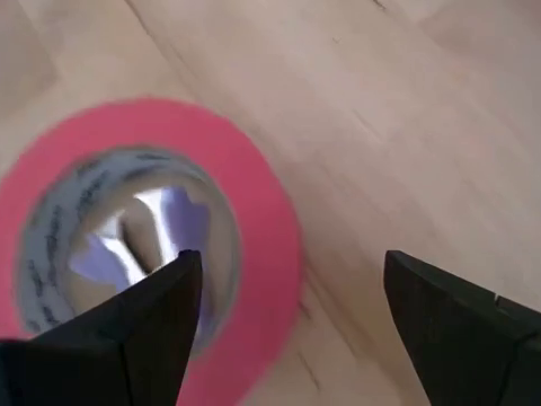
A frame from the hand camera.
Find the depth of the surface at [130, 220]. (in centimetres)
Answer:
Around 14.7 cm.
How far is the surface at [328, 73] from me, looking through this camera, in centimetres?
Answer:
It's 15.1 cm away.
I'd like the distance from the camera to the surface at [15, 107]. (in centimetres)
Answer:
It's 17.5 cm away.
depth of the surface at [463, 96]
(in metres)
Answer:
Depth: 0.141 m.
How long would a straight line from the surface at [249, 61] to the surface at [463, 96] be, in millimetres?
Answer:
I'd say 88 mm.
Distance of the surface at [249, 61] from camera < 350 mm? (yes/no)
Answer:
yes
